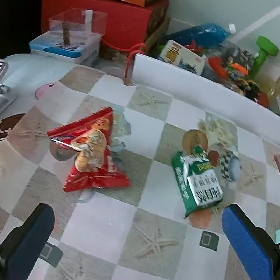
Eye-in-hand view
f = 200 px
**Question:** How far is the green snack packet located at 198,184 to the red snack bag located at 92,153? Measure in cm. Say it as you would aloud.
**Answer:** Twelve centimetres.

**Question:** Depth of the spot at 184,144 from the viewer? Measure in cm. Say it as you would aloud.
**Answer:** Twenty-seven centimetres.

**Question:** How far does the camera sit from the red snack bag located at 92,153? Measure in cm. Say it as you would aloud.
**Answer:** Eighteen centimetres.

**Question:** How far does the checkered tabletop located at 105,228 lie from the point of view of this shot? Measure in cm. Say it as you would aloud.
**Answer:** Nineteen centimetres.

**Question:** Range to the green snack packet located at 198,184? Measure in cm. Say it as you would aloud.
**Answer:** Twenty-two centimetres.

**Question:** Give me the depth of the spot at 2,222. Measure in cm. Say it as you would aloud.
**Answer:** Sixteen centimetres.

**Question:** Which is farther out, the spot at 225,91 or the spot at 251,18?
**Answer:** The spot at 251,18.

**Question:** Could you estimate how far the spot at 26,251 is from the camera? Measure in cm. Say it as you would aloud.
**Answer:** Seven centimetres.

